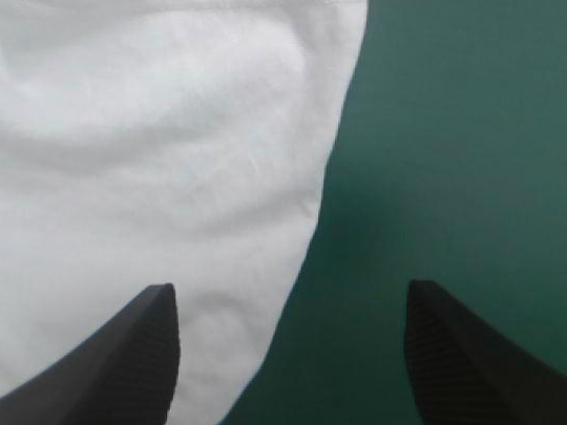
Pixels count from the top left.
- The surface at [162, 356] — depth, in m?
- Around 0.110 m.
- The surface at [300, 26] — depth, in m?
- Around 0.172 m.
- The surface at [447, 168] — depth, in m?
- Around 0.182 m.
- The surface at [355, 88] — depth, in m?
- Around 0.177 m.
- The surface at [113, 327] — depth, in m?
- Around 0.098 m.
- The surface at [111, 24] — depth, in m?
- Around 0.170 m.
